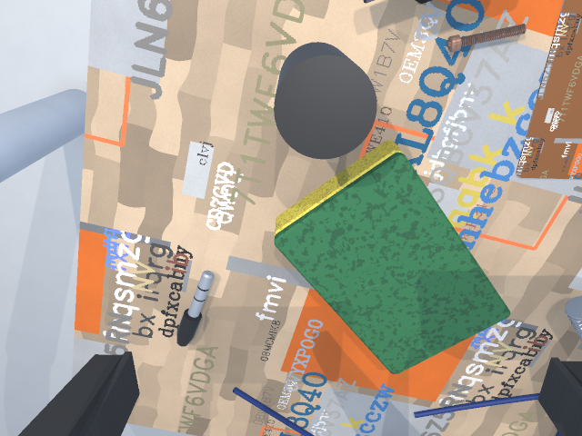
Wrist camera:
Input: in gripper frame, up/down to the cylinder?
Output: up 5.7 cm
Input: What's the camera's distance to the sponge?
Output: 19.3 cm
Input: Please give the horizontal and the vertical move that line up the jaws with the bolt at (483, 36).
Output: right 6.5 cm, up 7.6 cm
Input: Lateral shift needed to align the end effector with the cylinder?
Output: left 0.2 cm
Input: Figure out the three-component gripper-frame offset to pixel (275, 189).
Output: left 2.1 cm, up 0.7 cm, forward 11.5 cm
